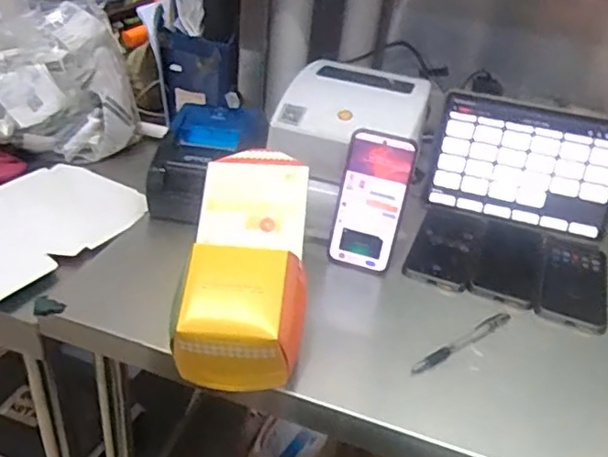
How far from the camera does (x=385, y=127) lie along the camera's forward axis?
2.391 feet

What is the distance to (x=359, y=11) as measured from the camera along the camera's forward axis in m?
1.064

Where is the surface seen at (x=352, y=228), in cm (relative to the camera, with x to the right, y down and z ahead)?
(5.9, 0.0, 73.9)

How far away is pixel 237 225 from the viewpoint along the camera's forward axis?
2.035 ft

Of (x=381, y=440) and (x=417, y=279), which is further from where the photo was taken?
(x=417, y=279)

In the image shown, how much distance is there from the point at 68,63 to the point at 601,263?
774mm

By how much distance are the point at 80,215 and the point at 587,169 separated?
704mm

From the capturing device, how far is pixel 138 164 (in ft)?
3.182

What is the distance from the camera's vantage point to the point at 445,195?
88.5 centimetres

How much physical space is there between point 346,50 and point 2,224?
637 mm

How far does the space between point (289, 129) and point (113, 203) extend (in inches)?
12.02

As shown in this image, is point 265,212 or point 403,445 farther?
point 265,212

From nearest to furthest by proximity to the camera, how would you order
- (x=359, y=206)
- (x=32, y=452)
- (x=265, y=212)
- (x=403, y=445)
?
(x=403, y=445), (x=265, y=212), (x=359, y=206), (x=32, y=452)

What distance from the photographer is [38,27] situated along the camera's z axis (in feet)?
2.826

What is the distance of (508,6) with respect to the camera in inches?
43.71

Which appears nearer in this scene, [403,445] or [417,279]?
[403,445]

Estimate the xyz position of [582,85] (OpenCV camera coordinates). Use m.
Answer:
(0.559, -0.285, 1.246)

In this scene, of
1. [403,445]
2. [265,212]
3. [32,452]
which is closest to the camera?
[403,445]

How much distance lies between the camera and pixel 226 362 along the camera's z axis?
54.2 cm

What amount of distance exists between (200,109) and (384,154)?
293 mm

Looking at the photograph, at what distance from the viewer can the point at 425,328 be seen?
671 millimetres

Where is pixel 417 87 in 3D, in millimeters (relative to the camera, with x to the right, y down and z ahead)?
(148, -183, 810)

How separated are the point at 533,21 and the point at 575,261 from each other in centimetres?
55.4
